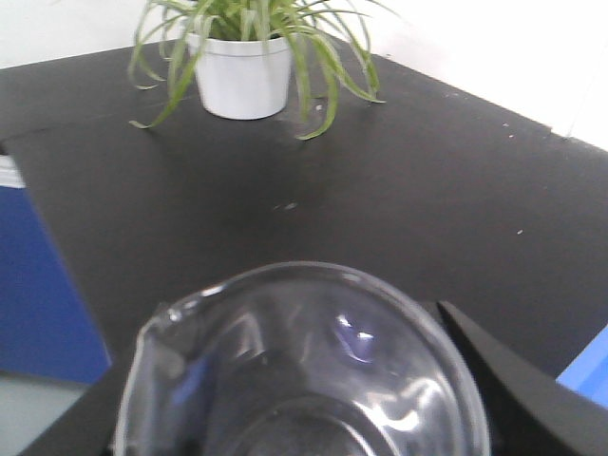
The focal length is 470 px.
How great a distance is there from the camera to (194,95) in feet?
2.792

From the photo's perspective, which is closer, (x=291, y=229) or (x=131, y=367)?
(x=131, y=367)

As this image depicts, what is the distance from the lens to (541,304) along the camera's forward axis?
0.480 meters

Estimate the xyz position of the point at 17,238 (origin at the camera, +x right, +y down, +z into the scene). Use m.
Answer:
(-0.498, 0.046, 0.827)

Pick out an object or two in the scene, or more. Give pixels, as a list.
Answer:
- clear glass beaker (304,371)

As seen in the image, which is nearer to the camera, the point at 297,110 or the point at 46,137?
the point at 46,137

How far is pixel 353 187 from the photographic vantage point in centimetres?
63.7

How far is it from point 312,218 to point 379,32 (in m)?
0.614

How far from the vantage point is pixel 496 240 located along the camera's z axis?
0.560 m

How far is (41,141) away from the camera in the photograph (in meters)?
0.706

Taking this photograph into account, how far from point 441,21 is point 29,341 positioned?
108.1cm

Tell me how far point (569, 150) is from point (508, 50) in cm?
19.7

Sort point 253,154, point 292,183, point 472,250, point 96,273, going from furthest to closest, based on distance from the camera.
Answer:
1. point 253,154
2. point 292,183
3. point 472,250
4. point 96,273

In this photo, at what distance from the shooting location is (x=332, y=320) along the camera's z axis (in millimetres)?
116

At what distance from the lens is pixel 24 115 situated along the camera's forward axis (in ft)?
2.509

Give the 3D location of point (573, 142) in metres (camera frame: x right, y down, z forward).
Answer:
(0.434, -0.114, 0.764)

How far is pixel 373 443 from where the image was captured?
0.366 ft

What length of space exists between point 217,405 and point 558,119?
0.812m
